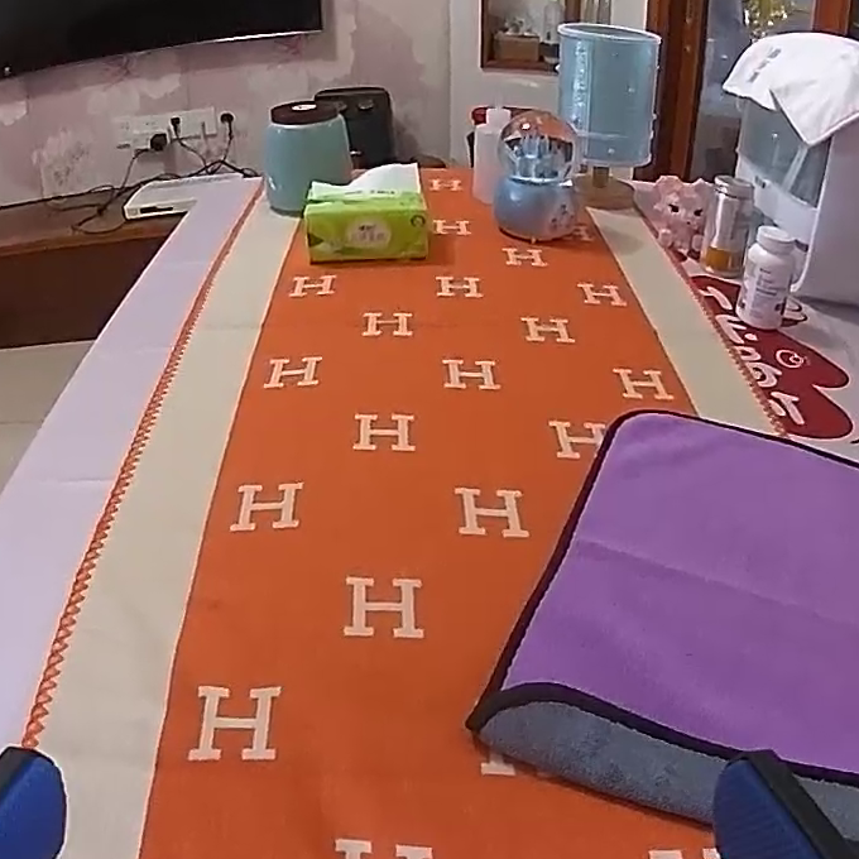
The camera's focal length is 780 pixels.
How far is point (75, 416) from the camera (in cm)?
62.3
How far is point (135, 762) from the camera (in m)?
0.382
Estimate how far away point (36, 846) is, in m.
0.098
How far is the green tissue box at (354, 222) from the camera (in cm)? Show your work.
Actual span ≈ 13.7 cm
Opposite edges: (303, 222), (430, 222)
Apparent span = 430 - 303 = 127 px
Distance = focal length * actual span / apparent span = 780 * 13.7 / 127 = 84.1 cm
